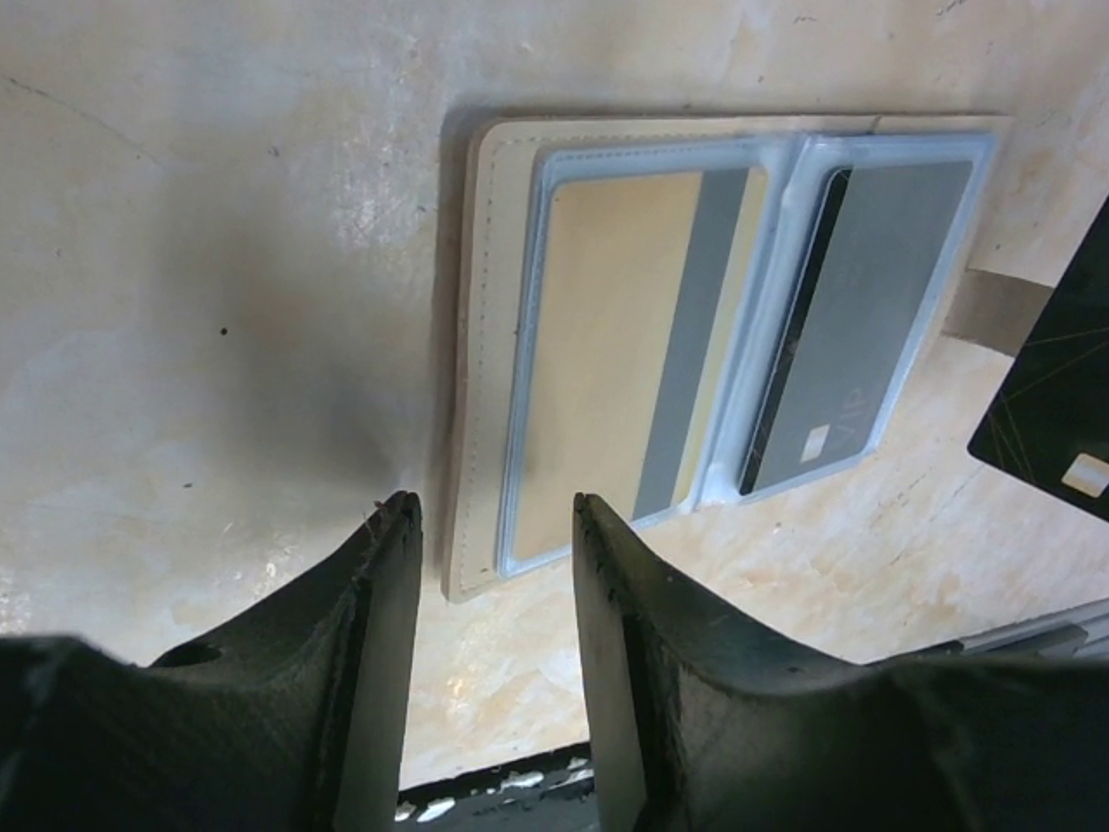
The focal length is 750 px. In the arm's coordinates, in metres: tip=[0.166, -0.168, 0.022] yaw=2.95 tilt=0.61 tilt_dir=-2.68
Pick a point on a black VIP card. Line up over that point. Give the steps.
Black VIP card: pixel (1097, 429)
Where the gripper would land: (465, 479)
Error right in the image ≈ 0.147 m
Error up in the image ≈ -0.001 m
Image right, in the arm's axes = (cos(yaw), sin(yaw)) = (cos(2.95), sin(2.95)) = (-0.982, 0.190)
Image up, in the arm's axes = (-sin(yaw), cos(yaw)) = (-0.190, -0.982)
Move = error right * image right + error up * image up = 0.147 * (-0.982, 0.190) + (-0.001) * (-0.190, -0.982) = (-0.144, 0.029) m
Goal = tip + move = (0.166, -0.168) + (-0.144, 0.029) = (0.022, -0.139) m
Distance to move = sqrt((-0.144)^2 + 0.029^2) = 0.147 m
Lined up already (within 0.02 m)? 0.147 >= 0.02, so no
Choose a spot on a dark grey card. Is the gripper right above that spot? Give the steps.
Dark grey card: pixel (889, 208)
Where the gripper would land: (465, 479)
Error right in the image ≈ 0.108 m
Error up in the image ≈ 0.046 m
Image right, in the arm's axes = (cos(yaw), sin(yaw)) = (cos(2.95), sin(2.95)) = (-0.982, 0.190)
Image up, in the arm's axes = (-sin(yaw), cos(yaw)) = (-0.190, -0.982)
Move = error right * image right + error up * image up = 0.108 * (-0.982, 0.190) + 0.046 * (-0.190, -0.982) = (-0.115, -0.025) m
Goal = tip + move = (0.166, -0.168) + (-0.115, -0.025) = (0.051, -0.193) m
Distance to move = sqrt((-0.115)^2 + (-0.025)^2) = 0.118 m
Lined up (within 0.02 m)? 0.118 >= 0.02, so no
